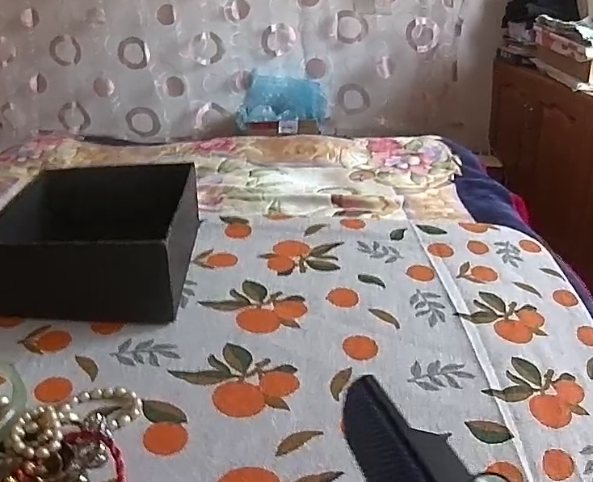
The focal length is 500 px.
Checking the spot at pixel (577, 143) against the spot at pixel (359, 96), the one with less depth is the spot at pixel (577, 143).
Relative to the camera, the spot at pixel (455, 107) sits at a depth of 2.13 meters.
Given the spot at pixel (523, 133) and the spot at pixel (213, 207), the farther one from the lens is the spot at pixel (523, 133).
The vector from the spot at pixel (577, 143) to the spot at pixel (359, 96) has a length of 0.97 meters.
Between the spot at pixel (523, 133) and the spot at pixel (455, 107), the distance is 0.37 meters.
